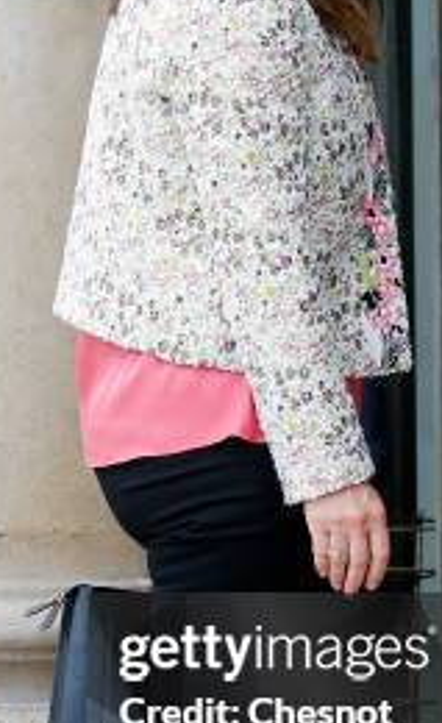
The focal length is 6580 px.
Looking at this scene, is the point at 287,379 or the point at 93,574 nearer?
the point at 287,379

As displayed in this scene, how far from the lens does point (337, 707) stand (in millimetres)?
6730

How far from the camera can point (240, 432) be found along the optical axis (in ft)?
21.8

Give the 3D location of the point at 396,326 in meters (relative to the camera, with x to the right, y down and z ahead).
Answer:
(0.18, -0.04, 6.86)

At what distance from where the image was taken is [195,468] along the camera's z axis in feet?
21.9

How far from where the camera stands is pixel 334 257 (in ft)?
22.1

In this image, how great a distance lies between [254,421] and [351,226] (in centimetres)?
26

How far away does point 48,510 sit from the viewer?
800 centimetres

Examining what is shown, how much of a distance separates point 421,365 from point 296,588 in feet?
7.90

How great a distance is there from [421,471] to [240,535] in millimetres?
2390

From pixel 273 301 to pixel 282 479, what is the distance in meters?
0.18

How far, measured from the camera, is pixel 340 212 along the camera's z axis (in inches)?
266

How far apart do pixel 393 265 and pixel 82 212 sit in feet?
1.09

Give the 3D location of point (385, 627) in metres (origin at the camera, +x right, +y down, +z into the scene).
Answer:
(0.17, 0.27, 6.77)

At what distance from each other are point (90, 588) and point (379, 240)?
47cm

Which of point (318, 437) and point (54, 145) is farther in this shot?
point (54, 145)

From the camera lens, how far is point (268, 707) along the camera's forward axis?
6.70 meters

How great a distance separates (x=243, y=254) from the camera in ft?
21.4

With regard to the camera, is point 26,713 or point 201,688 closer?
point 201,688

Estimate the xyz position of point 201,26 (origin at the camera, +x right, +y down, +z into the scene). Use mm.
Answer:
(-20, -338, 6635)

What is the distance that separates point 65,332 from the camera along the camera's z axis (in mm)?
8034
